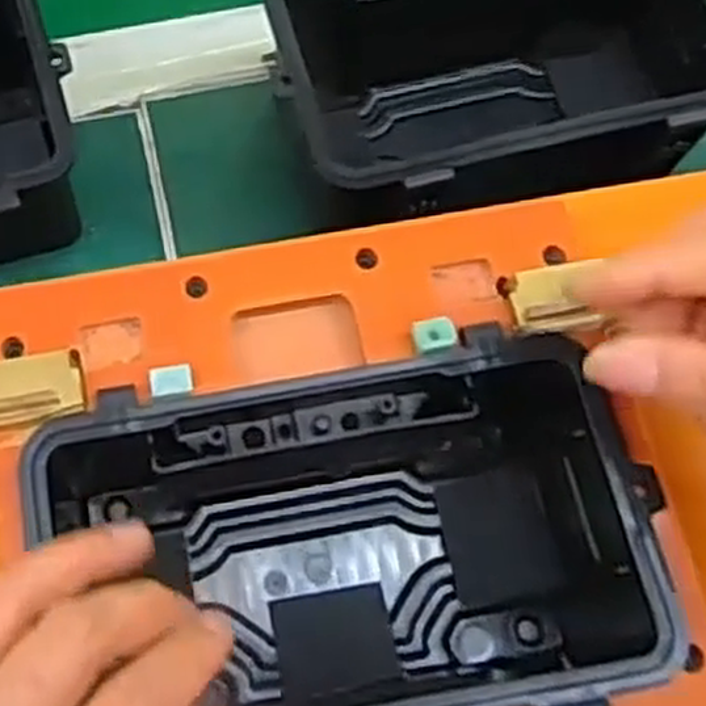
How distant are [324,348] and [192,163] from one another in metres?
0.17

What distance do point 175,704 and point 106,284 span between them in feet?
0.42

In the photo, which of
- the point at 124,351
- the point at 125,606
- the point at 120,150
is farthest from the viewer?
the point at 120,150

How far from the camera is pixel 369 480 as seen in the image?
0.38m

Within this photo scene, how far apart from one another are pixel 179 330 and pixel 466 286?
0.309 ft

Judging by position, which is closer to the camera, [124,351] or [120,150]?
[124,351]

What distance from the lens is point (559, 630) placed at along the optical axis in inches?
14.85

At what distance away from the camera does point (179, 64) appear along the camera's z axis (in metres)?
0.46

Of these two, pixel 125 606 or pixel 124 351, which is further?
pixel 124 351

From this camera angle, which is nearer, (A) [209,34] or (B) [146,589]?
(B) [146,589]

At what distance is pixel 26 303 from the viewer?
313 mm

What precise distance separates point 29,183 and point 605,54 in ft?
0.90

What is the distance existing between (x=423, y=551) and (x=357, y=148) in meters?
0.18

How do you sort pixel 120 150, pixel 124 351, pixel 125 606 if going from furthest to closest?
pixel 120 150 > pixel 124 351 > pixel 125 606

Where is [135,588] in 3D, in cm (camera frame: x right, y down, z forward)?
(-5.9, 6.2, 27.8)

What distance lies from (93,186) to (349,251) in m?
0.16

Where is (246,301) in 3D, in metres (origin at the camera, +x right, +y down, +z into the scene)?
(-0.035, -0.017, 0.324)

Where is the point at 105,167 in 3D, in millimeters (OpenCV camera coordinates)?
(-112, -84, 440)

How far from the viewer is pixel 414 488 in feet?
1.25

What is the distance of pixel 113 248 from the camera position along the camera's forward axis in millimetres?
430

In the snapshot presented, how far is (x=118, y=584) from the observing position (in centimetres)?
28.1

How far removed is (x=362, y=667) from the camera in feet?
1.16

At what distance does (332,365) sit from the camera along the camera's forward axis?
12.62 inches
